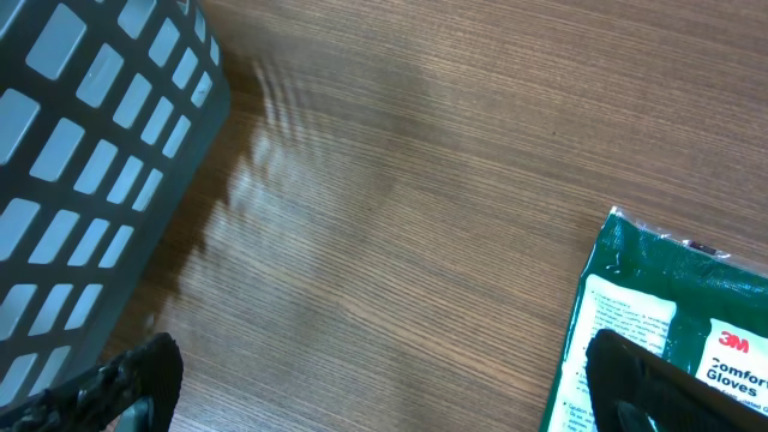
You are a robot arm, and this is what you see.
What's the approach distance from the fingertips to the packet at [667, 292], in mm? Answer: 120
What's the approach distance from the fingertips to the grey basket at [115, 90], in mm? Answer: 118
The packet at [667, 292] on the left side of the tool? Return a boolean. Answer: False
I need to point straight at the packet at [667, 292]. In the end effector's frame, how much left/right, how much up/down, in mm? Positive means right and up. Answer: (172, -72)
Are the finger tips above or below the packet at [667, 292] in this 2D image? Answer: Below
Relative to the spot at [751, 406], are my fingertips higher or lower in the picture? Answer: Higher
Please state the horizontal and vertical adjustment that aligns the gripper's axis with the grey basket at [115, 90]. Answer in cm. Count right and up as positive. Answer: (-12.6, 4.6)
